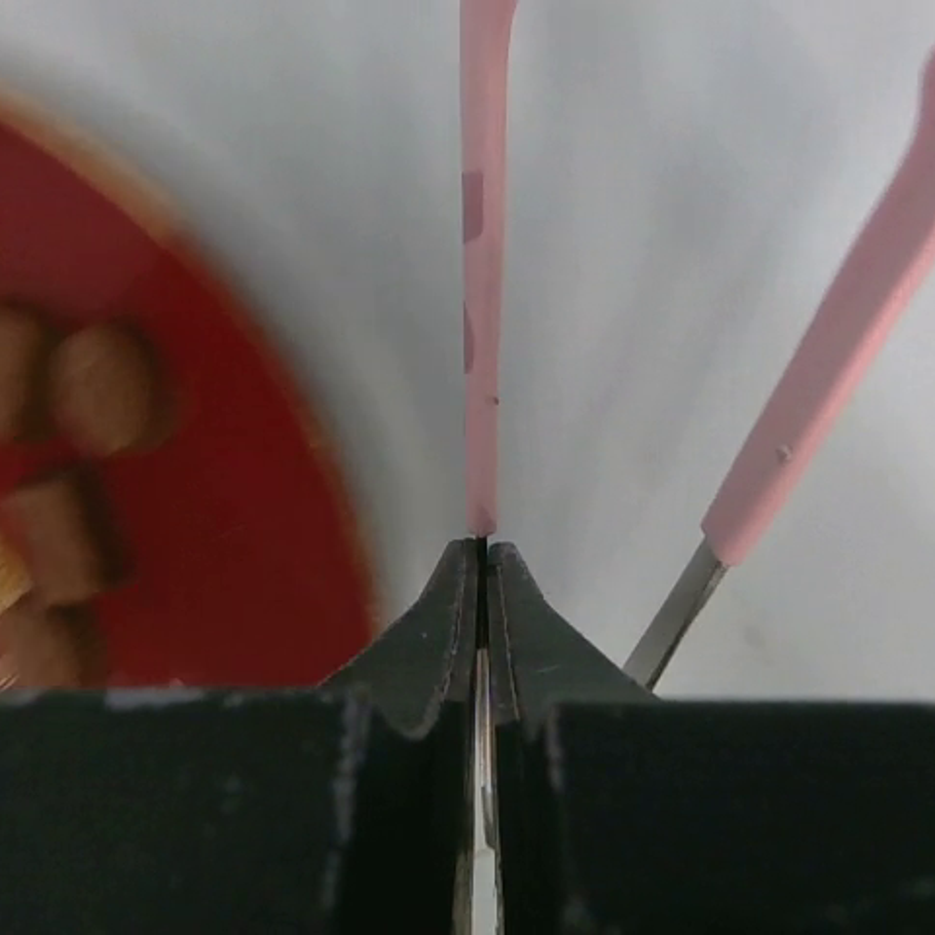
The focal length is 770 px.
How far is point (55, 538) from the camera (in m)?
0.201
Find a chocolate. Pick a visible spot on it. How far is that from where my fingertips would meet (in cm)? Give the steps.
Where the fingertips would meet: at (483, 559), depth ~ 14.9 cm
Chocolate: at (106, 374), depth ~ 19.0 cm
Ahead = object depth - fingertip depth = 19.0 - 14.9 = 4.1 cm
Right of the fingertips ~ -9.5 cm
Down from the fingertips ~ -4.1 cm
Total distance = sqrt(ahead**2 + right**2 + down**2) = sqrt(4.1**2 + (-9.5)**2 + (-4.1)**2) = 11.1 cm
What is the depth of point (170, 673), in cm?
22.5
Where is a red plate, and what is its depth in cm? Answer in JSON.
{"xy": [250, 593], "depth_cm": 21.5}
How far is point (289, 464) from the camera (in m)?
0.205
